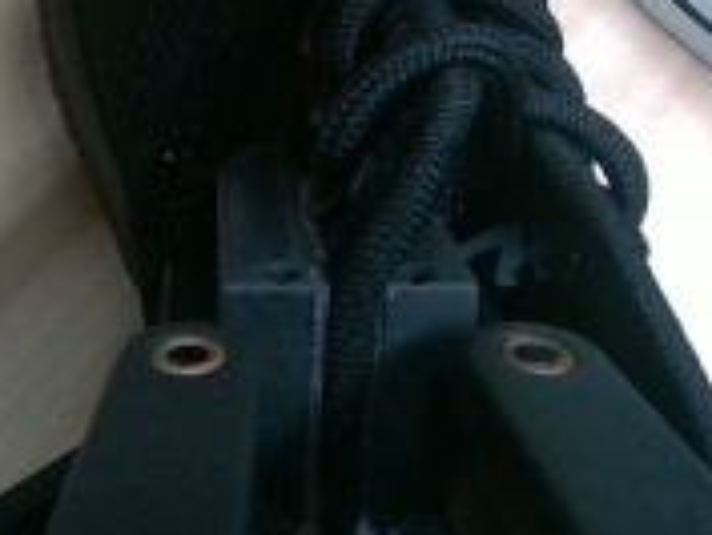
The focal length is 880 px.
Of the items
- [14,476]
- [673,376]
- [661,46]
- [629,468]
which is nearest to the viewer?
[629,468]

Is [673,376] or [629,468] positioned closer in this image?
[629,468]

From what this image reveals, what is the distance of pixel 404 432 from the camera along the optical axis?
0.09 meters

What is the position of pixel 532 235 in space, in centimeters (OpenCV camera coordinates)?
(1.9, -0.4, 9.9)

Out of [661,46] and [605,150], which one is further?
[661,46]

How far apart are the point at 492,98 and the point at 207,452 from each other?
0.167 feet

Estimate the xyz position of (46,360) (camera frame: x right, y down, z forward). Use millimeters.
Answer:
(-69, 21, 190)

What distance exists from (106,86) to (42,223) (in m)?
0.08

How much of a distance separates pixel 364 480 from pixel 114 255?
0.414ft

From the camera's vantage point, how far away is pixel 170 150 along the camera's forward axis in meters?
0.12

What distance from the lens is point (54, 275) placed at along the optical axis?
0.19m

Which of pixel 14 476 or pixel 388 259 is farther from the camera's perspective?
pixel 14 476

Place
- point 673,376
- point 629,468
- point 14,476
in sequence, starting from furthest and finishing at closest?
1. point 14,476
2. point 673,376
3. point 629,468

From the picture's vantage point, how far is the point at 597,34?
251mm

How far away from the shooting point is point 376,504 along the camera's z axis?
9.0 cm

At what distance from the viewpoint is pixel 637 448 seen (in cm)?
6.9

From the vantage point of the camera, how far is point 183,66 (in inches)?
4.63

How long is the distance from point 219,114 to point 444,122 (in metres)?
0.04

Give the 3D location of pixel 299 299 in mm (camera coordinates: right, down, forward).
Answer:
(-5, 3, 81)

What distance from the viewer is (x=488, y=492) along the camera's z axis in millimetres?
76

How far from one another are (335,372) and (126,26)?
6.8cm

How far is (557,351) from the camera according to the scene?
0.08m

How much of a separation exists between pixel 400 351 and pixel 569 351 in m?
0.01
